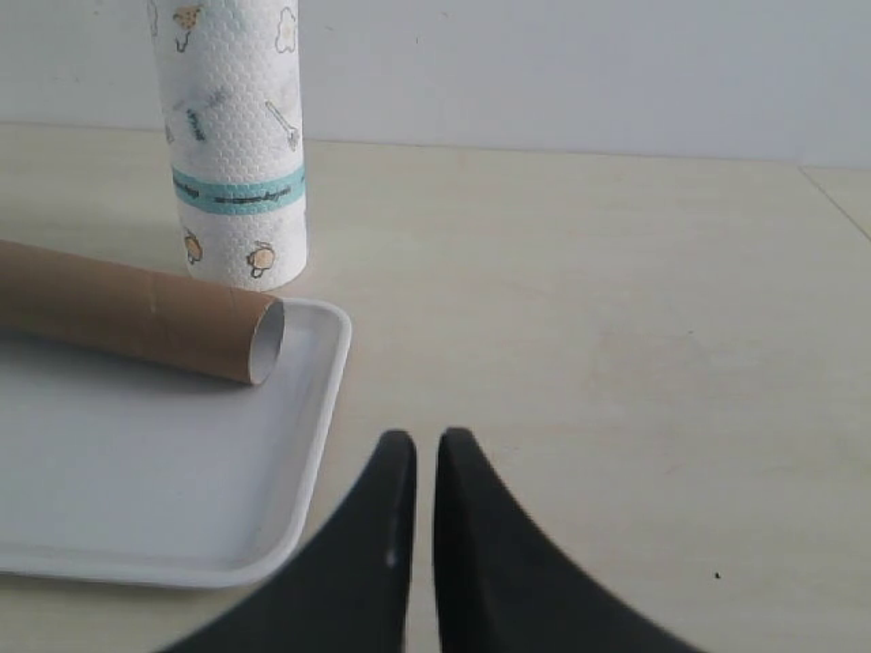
How far ahead along the tool axis is the tray at 293,505 from the TCP, in m?
Roughly 0.16 meters.

Which one, up or down in the camera frame, makes the tool point straight at the tray at 293,505?
Down.

Tell me whether the jaws would still fall short of the tube at 138,309 once pushed 0.1 meters along their axis. (Y/N)
Y.

Do we move right or left to line up with the tube at 138,309?
Left.

Would you need to slide right to line up with the tray at 293,505? (Y/N)
N.

